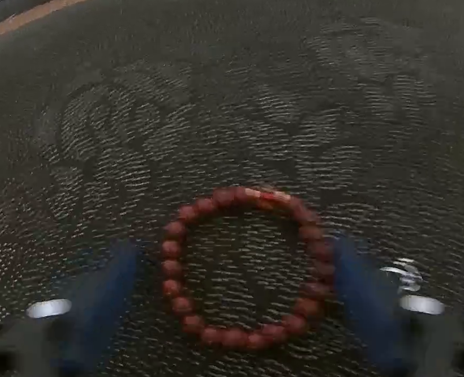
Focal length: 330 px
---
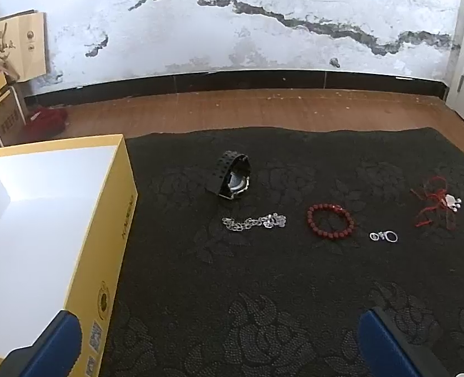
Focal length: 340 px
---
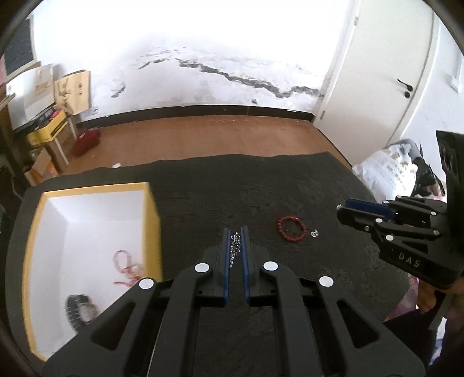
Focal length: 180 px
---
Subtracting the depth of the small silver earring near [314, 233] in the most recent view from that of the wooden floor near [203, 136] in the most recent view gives 93.3 cm.
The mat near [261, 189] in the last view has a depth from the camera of 42.7 cm.
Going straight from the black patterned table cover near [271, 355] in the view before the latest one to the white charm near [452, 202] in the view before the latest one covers 39.4 cm.
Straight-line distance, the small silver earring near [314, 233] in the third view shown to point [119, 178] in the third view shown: 48.7 cm.
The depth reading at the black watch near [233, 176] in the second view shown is 49.0 cm.
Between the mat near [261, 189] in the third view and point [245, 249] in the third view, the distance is 34.0 cm.
